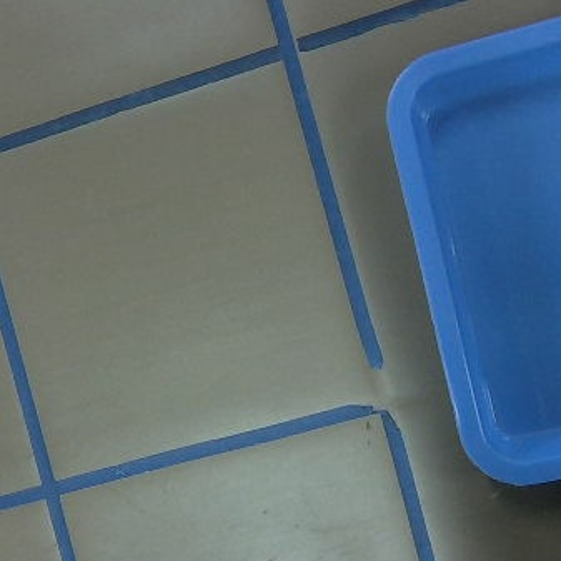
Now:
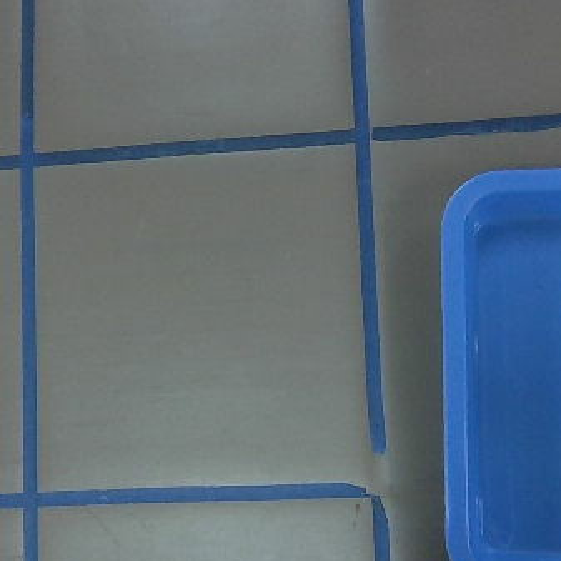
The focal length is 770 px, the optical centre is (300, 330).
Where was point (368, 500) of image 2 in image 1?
[377, 416]
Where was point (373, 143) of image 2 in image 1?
[301, 55]
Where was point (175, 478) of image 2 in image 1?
[184, 438]
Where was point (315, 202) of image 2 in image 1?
[256, 130]
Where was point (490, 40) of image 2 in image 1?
out of view
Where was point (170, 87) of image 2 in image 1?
[83, 47]
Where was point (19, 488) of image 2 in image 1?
[36, 481]
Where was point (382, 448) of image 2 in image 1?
[378, 362]
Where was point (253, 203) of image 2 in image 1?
[195, 147]
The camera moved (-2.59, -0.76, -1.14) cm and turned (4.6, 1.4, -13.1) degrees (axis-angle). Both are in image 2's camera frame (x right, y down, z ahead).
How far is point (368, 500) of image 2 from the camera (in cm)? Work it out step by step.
Same point in image 1: (377, 416)
Lens distortion: small
Corrected for the turn = (377, 416) rotated by (-4.6, -1.4, 13.1) degrees = (330, 492)
Shift in x = 330 - 368 = -38 px
Pixels from centre = 330 - 300 = 30 px
Depth = (focal length × move right - pixels from centre × move ahead) / shift = (770 × (-2.59) - 30 × (-1.14)) / (-38) = (-1994.3 - (-34.2)) / (-38) = -1960.1 / (-38) = 51.6 cm
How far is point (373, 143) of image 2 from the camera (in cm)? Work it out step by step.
Same point in image 1: (301, 55)
Lens distortion: small
Corrected for the turn = (301, 55) rotated by (-4.6, -1.4, 13.1) degrees = (336, 128)
Shift in x = 336 - 373 = -37 px
Pixels from centre = 336 - 300 = 36 px
Depth = (focal length × move right - pixels from centre × move ahead) / shift = (770 × (-2.59) - 36 × (-1.14)) / (-37) = (-1994.3 - (-41.04)) / (-37) = -1953.26 / (-37) = 52.8 cm
